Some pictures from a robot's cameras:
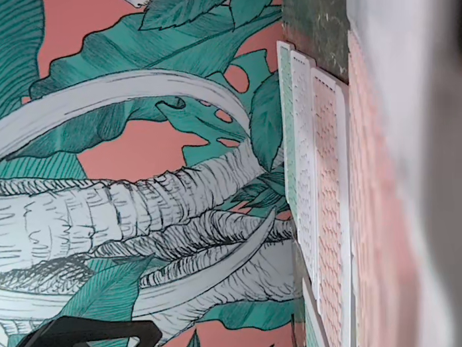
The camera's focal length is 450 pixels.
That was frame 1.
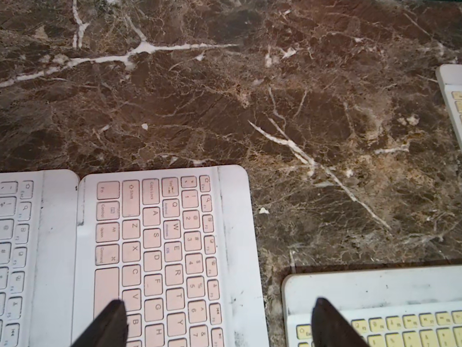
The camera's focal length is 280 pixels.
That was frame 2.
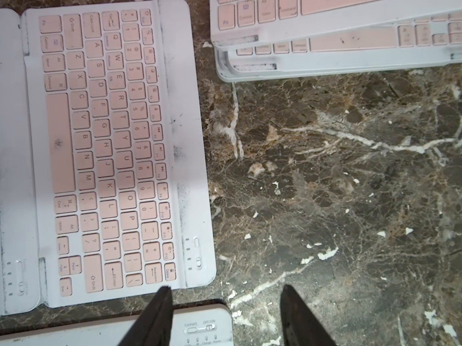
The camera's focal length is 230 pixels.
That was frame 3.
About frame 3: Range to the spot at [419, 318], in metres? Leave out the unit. 0.228
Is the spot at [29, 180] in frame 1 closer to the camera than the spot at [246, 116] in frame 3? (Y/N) N
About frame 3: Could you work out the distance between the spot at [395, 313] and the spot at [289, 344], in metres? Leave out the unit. 0.206
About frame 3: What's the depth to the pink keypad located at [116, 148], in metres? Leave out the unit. 0.204
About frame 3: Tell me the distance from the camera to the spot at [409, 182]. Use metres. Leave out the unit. 0.233
